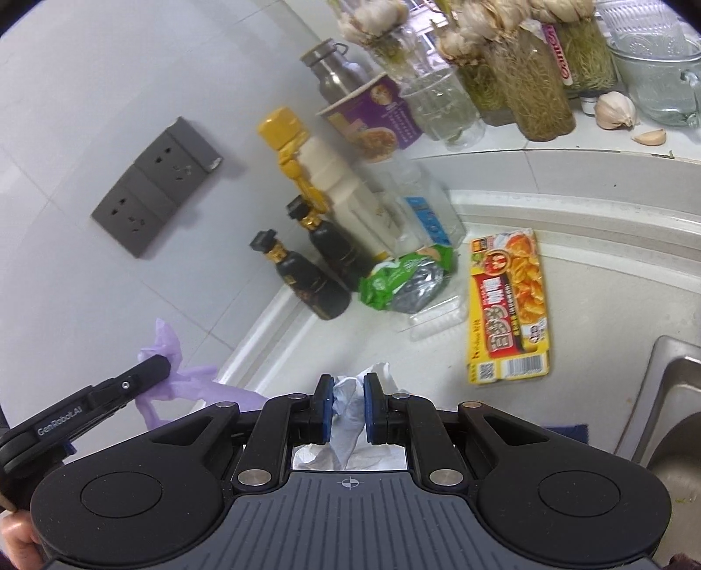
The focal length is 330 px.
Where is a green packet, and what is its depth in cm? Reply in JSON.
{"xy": [390, 287], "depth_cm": 37.4}
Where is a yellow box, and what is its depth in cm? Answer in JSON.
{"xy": [507, 335], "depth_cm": 25.6}
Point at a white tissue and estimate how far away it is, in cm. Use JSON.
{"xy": [332, 454], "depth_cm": 11.1}
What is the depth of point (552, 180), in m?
0.251
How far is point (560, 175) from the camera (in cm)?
23.9
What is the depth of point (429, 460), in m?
0.061
